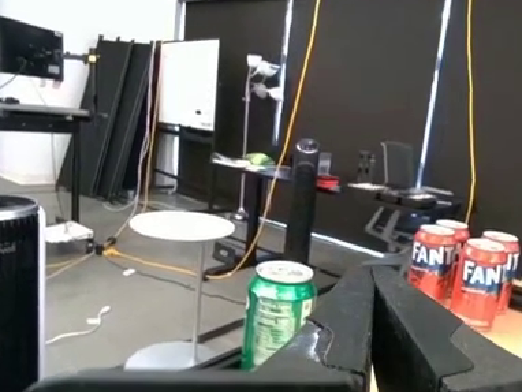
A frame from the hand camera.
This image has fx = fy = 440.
Determine the left-right offset of the green can located at (282,292) from the fingertips. Report lengths in cm.

left: 4.6 centimetres

Given the gripper's current pointing direction, how far ahead of the fingertips is the green can located at (282,292), in cm?

24.9 centimetres

How far up or down in the gripper frame must the TCP shift to be aligned with the green can located at (282,292), in cm?

down: 14.8 centimetres

